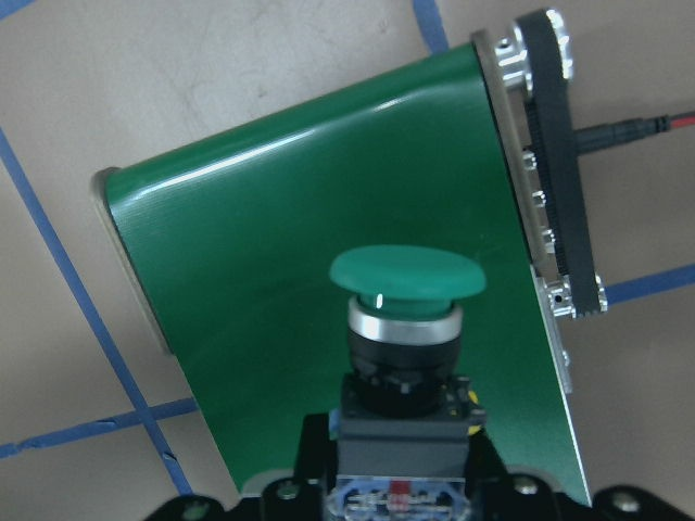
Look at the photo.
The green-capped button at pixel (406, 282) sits 14 centimetres from the camera.
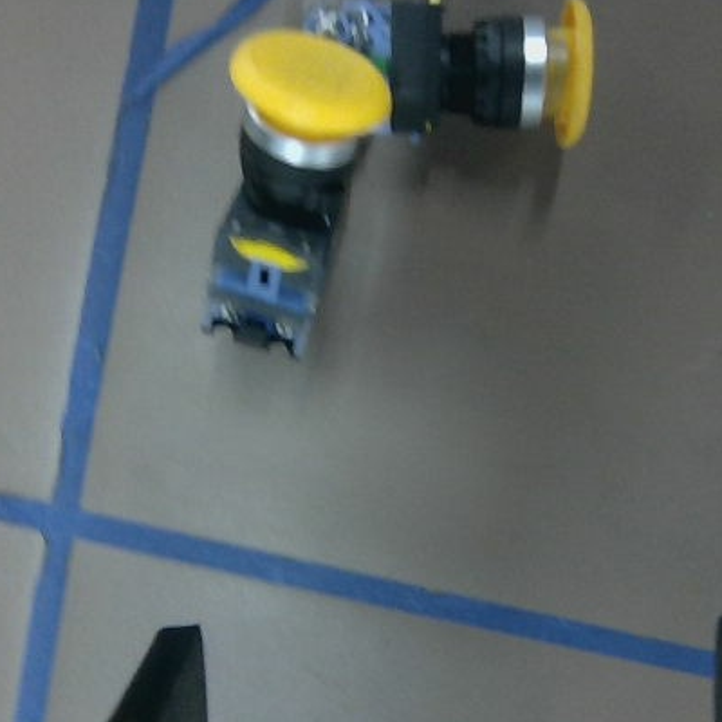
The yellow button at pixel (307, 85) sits 21 centimetres from the camera.
